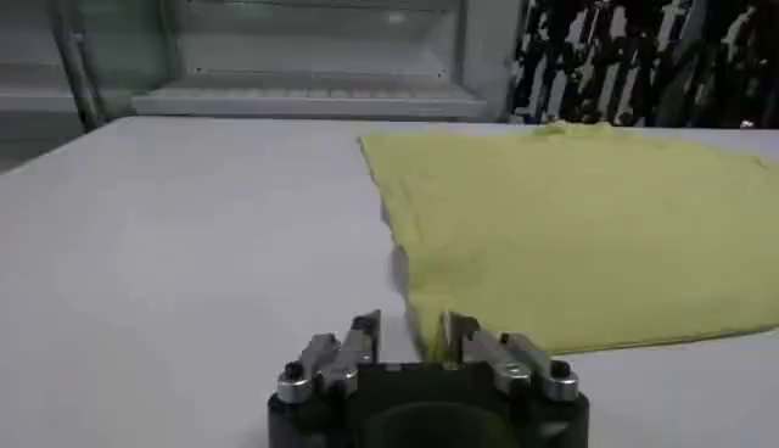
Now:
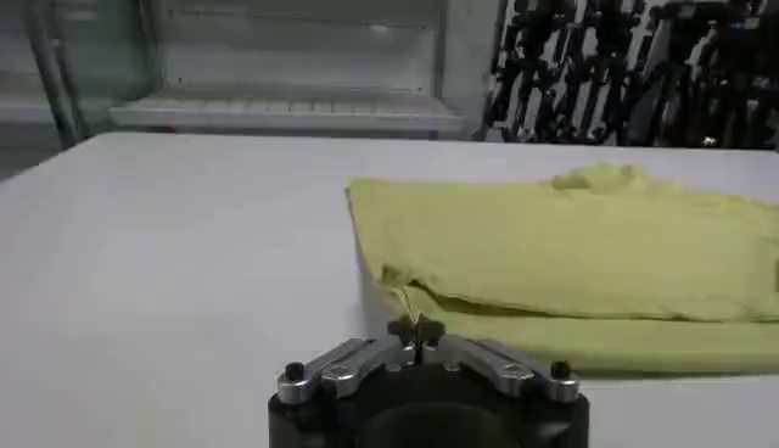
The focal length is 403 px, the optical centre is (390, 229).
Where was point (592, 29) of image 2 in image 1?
[621, 8]
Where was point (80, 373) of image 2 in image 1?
[96, 351]
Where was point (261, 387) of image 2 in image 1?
[283, 369]
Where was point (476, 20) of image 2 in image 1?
[499, 0]
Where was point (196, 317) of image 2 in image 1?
[215, 296]
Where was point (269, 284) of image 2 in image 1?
[290, 264]
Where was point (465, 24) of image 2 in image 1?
[487, 6]
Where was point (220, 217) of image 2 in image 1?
[239, 197]
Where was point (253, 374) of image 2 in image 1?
[275, 355]
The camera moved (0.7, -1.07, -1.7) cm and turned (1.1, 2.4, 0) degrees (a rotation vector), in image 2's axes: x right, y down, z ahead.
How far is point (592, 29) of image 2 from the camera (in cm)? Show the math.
Same point in image 1: (621, 8)
Lens distortion: small
Corrected for the turn = (621, 8) rotated by (-1.1, -2.4, 0) degrees = (597, 23)
Disparity in y = 23 - 29 = -6 px, too small to triangulate
Depth by eye ≈ 131.3 cm
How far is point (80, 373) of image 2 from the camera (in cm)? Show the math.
Same point in image 1: (96, 351)
Lens distortion: small
Corrected for the turn = (96, 351) rotated by (-1.1, -2.4, 0) degrees = (67, 364)
Disparity in x = 67 - 80 = -13 px
Pixels from centre = 67 - 390 = -323 px
Depth = (focal length × move right - pixels from centre × move ahead) / disparity = (403 × 0.7 - (-323) × (-1.7)) / (-13) = (282.1 - 549.1) / (-13) = -267 / (-13) = 20.5 cm
